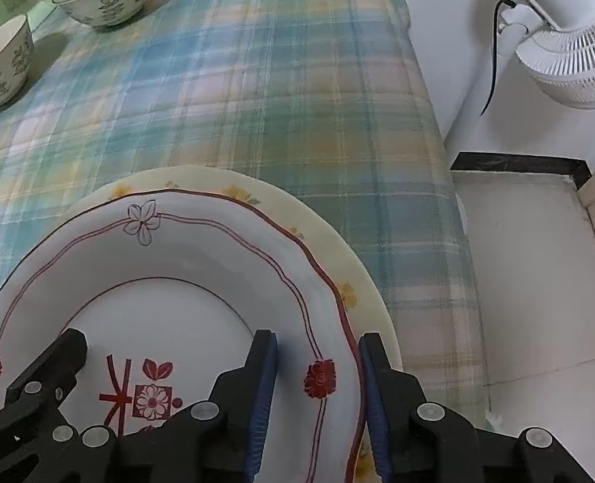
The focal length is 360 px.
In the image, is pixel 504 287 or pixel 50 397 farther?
pixel 504 287

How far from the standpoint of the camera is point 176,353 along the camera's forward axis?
14.4cm

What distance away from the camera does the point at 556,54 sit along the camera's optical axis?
13.56 inches

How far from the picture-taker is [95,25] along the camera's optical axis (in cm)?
28.8

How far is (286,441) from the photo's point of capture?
0.117 metres

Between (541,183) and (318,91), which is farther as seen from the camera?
(541,183)

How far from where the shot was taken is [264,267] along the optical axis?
136 mm

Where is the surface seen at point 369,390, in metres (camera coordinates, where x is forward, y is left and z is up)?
(0.094, -0.020, -0.042)

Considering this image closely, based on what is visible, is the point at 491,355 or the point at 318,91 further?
the point at 491,355

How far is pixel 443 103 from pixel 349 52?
0.628m

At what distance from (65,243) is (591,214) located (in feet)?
4.385

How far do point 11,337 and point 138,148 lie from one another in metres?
0.152

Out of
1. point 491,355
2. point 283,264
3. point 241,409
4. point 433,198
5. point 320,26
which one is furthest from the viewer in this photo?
point 491,355

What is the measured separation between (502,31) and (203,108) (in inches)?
17.48

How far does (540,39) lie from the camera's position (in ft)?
1.210

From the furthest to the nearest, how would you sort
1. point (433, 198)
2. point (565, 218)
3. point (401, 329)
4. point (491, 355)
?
point (565, 218) → point (491, 355) → point (433, 198) → point (401, 329)

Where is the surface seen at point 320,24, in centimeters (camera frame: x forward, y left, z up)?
(26.9, -1.7, 18.6)

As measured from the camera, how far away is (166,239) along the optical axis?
152mm

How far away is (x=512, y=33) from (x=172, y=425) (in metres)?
0.575

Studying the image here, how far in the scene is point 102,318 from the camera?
0.153 metres

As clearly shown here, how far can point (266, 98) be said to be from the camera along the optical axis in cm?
23.7

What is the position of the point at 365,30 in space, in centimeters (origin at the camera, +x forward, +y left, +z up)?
(26.1, -5.5, 17.7)

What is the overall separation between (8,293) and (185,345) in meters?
0.099
